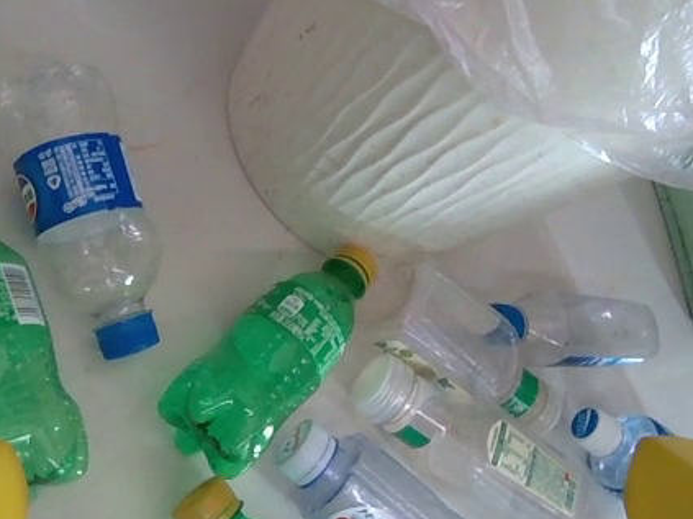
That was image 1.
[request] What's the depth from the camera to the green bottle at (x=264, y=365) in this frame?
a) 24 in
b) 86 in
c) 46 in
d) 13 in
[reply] d
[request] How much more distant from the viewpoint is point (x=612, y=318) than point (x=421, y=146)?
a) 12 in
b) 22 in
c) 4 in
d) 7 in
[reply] d
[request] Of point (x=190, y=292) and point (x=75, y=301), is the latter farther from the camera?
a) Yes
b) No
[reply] b
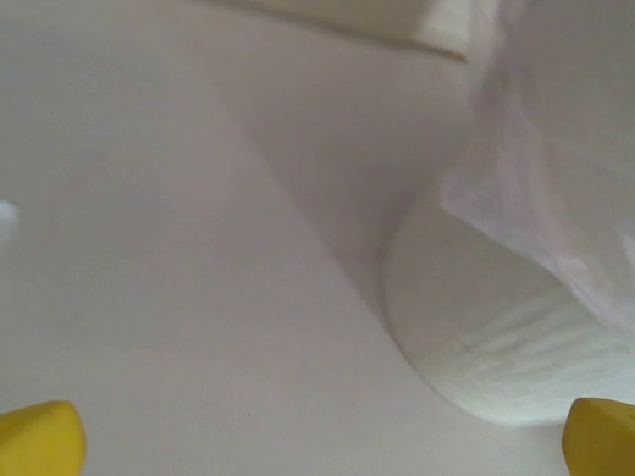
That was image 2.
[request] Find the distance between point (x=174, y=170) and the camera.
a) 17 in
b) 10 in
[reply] a
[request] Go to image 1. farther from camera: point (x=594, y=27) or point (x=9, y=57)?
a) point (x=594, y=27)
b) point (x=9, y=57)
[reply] b
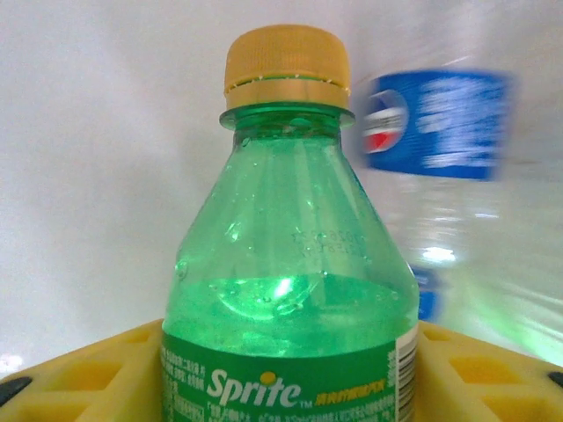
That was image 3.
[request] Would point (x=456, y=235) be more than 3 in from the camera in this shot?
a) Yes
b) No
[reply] a
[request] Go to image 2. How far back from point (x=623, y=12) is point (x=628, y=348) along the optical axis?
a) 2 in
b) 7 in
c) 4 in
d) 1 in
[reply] a
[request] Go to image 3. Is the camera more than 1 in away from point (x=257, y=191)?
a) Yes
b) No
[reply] a
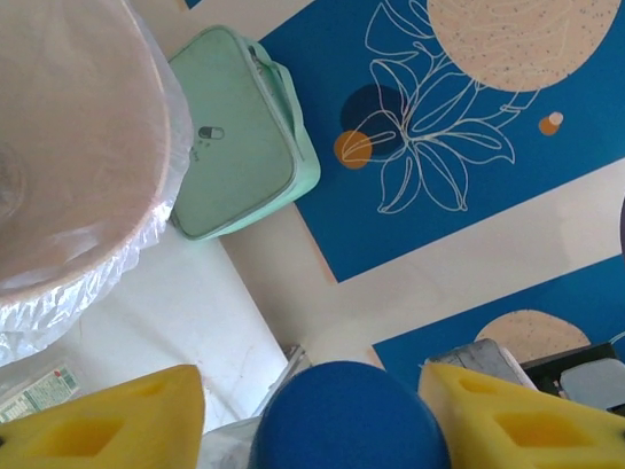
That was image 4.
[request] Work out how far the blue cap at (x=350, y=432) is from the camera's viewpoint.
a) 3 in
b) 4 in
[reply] a
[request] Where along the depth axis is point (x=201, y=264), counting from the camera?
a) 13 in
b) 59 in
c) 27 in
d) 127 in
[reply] c
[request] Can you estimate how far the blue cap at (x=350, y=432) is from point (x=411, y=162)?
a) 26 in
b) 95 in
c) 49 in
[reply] a
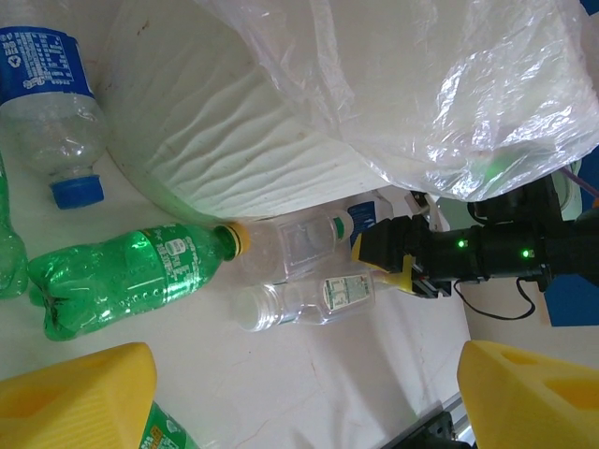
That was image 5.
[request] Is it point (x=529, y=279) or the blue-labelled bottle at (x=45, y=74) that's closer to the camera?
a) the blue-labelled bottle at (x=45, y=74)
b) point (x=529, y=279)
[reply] a
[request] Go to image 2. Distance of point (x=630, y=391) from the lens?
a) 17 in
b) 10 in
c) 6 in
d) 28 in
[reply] b
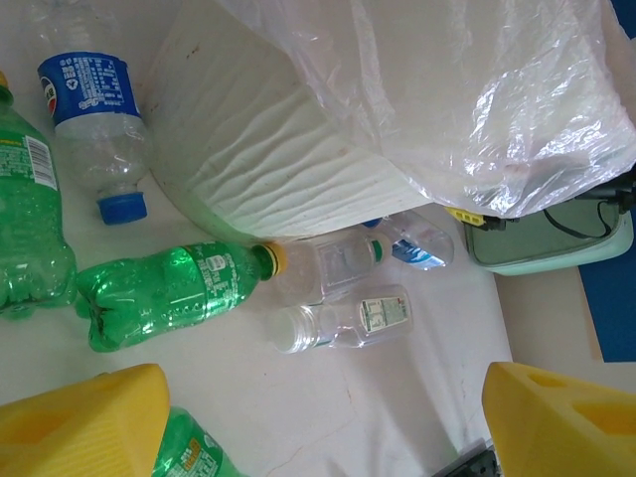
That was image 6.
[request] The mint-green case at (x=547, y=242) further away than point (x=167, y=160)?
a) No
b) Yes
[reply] b
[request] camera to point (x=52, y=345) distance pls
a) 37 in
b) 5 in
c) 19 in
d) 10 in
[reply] d
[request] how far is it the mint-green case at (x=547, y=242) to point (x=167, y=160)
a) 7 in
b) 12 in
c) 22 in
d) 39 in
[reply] c
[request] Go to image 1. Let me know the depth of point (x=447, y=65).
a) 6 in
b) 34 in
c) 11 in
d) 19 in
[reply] c
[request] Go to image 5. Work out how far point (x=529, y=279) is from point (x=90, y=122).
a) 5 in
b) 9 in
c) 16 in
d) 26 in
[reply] c
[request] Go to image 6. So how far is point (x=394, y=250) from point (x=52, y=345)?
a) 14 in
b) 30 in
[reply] a
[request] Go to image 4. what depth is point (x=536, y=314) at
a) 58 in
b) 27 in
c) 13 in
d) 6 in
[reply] b
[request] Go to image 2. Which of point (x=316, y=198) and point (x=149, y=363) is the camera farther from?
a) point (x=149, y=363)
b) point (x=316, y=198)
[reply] b
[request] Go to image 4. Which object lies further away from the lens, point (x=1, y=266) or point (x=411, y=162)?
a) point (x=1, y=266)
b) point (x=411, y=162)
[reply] b
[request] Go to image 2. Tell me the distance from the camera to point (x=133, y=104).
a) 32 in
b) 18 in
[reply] b
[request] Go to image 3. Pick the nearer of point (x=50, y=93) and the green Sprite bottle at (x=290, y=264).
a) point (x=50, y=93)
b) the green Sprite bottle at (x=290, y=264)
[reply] b
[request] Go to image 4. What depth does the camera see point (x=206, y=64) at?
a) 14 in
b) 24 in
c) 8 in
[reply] b
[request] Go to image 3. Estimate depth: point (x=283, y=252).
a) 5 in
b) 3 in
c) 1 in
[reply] b
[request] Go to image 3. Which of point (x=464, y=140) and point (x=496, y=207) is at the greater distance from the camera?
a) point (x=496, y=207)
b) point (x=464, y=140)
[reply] a
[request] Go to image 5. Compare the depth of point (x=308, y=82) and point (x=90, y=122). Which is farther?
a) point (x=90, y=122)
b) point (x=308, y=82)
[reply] a
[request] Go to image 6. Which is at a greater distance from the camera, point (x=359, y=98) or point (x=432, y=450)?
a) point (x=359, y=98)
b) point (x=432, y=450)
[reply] b
